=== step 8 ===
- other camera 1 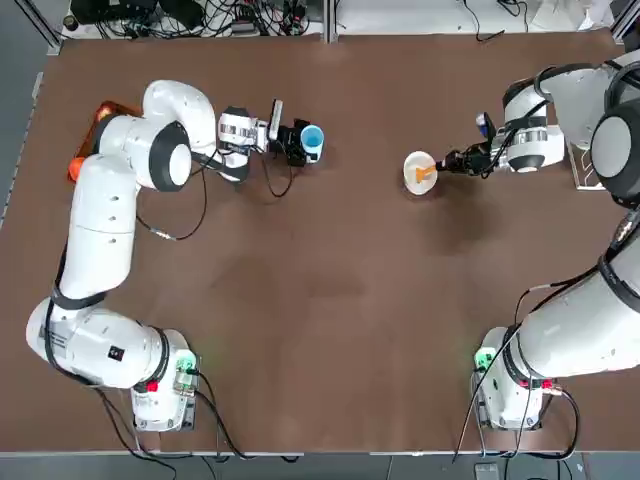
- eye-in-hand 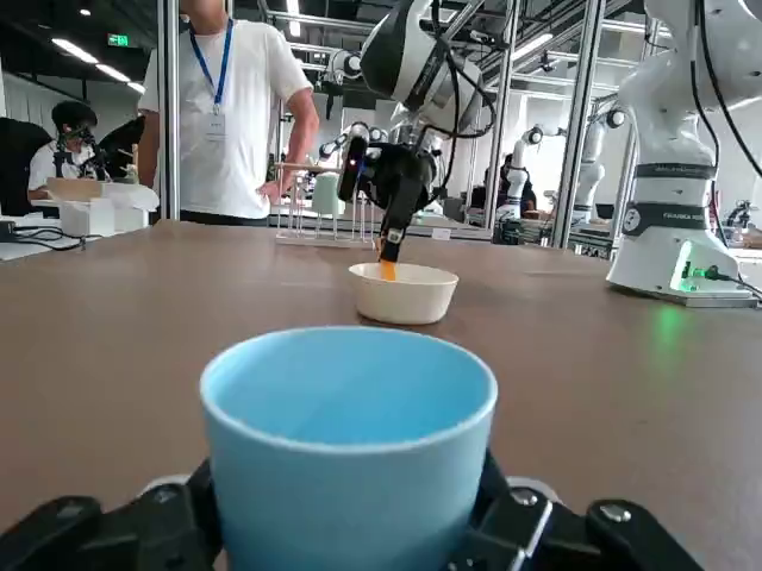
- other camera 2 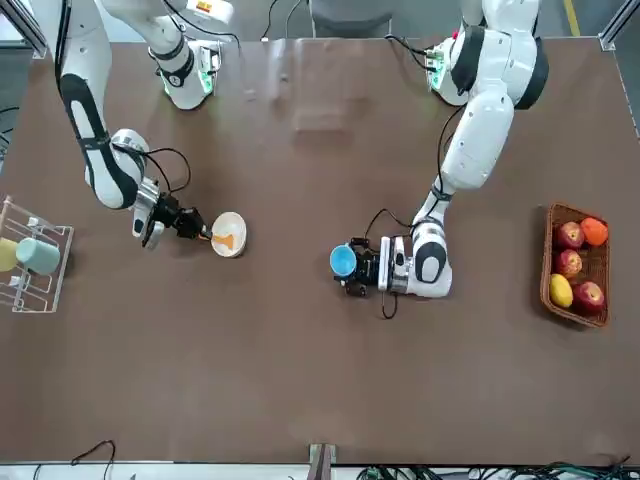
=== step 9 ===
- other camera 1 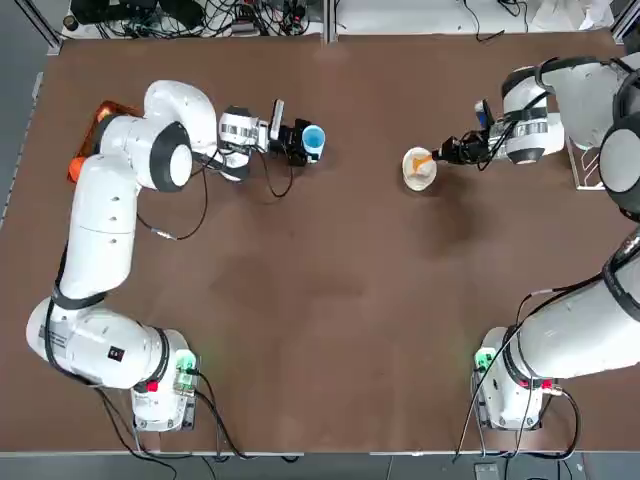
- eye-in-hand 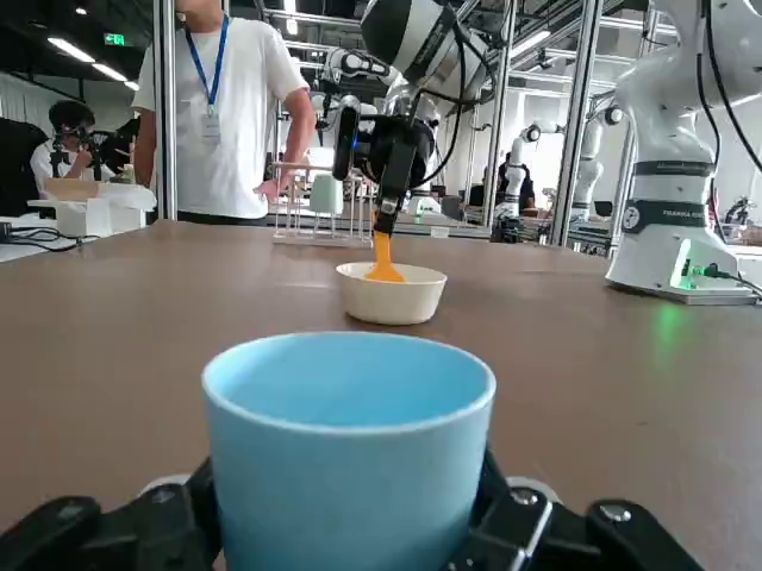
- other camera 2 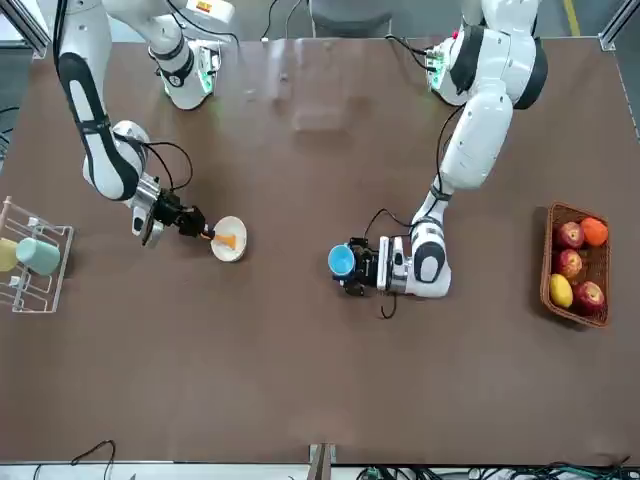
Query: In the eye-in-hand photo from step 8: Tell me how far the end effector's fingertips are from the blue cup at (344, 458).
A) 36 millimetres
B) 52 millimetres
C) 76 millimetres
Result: C
